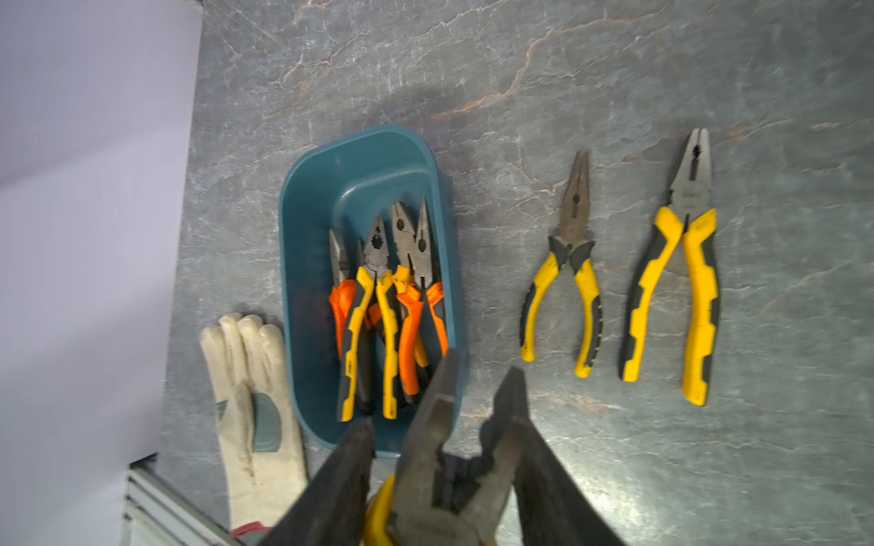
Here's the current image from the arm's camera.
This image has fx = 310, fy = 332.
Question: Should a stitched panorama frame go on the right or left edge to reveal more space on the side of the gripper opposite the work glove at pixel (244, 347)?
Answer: Right.

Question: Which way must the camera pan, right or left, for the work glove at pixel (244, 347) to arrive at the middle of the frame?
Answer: Left.

